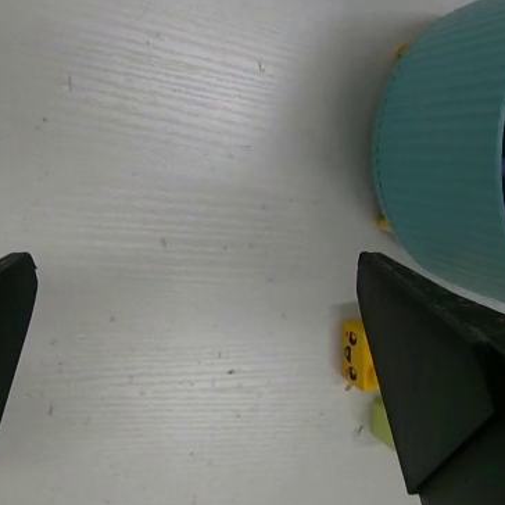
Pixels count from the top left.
Q1. Suppose a check flags an error unless the yellow square brick at pixel <358, 371> sits left of the gripper from the camera's view. Would the check pass?
A1. no

Q2. To keep clear of the yellow square brick at pixel <358, 371>, which way should the gripper head, right or left, from the camera's view?
A2. left

